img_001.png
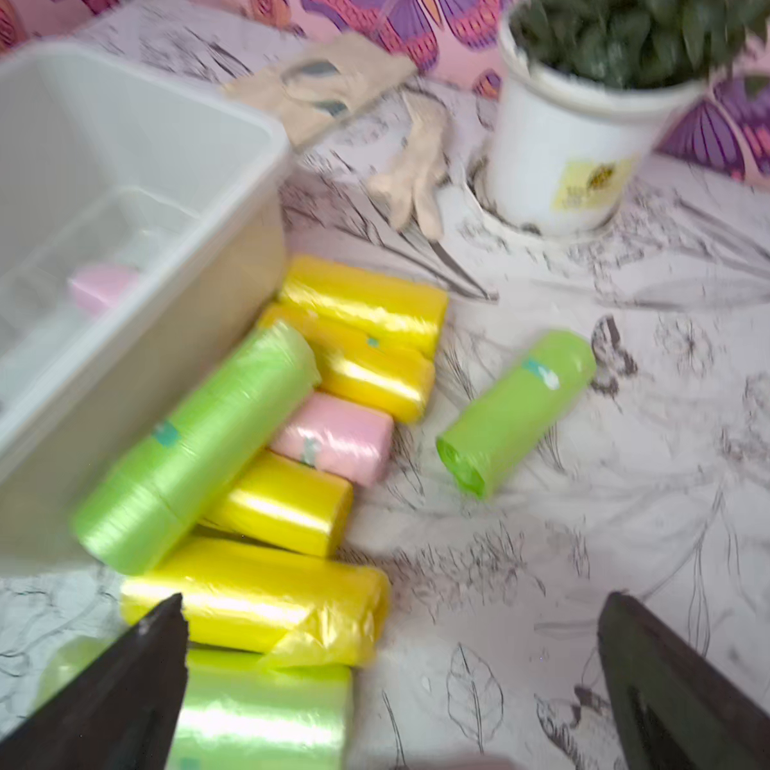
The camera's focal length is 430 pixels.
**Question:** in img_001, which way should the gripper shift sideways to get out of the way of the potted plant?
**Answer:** left

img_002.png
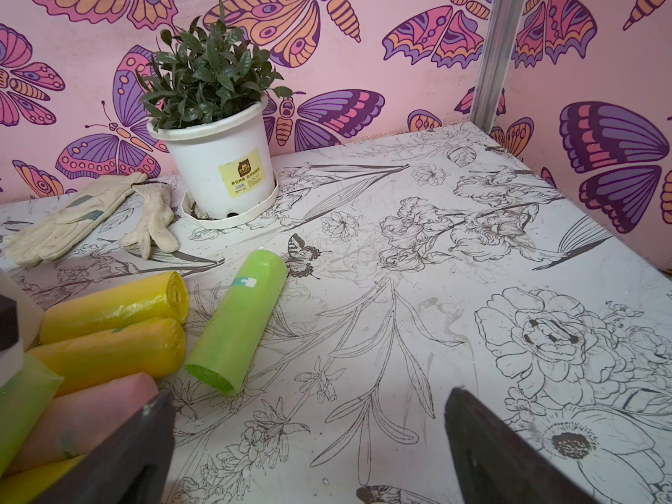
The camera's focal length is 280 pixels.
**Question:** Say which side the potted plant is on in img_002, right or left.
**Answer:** left

